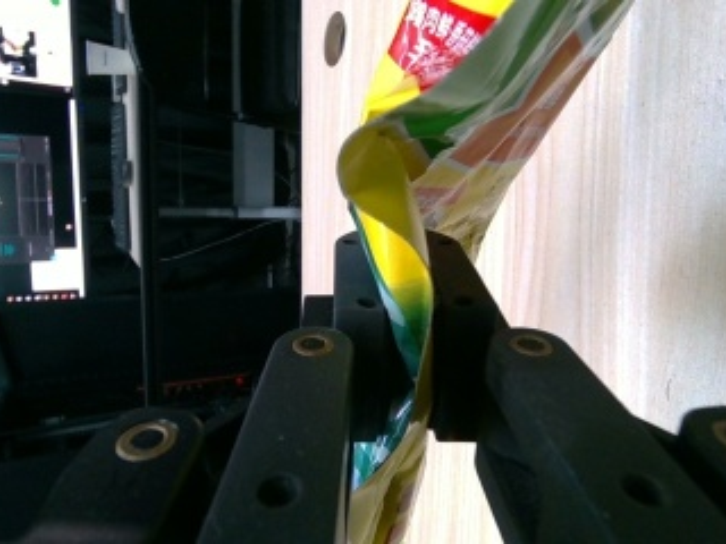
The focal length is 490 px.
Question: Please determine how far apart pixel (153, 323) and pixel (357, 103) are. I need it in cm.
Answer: 91.9 centimetres

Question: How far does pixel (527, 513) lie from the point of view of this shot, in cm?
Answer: 6.4 centimetres

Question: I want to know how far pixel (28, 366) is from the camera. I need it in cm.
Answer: 169.0 centimetres

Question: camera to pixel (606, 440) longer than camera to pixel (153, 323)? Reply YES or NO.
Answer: NO

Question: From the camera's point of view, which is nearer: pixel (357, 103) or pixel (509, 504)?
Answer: pixel (509, 504)

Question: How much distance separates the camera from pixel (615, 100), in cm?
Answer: 22.7 centimetres

